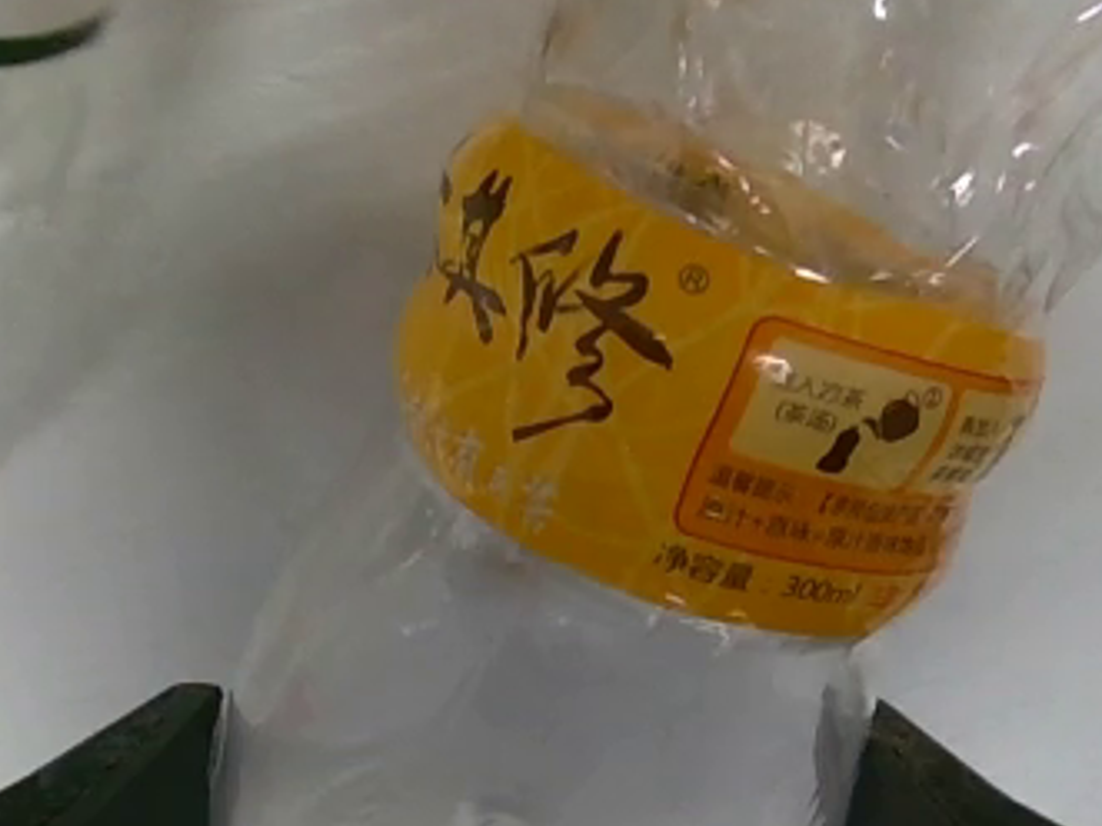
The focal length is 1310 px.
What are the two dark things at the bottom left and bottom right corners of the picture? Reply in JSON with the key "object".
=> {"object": "gripper fingers"}
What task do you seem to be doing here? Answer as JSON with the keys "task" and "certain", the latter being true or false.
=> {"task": "picking up or handling a piece of clear plastic packaging with a printed label", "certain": false}
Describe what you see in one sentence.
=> Crumpled clear plastic with a yellow-orange band printed with dark Chinese characters lies over a pale surface, between two dark gripper fingers at the bottom edge.
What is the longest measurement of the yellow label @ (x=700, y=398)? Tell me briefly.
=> Looks like 5.0 cm.
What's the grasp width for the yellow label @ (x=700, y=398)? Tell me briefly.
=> Something like 2.8 cm.
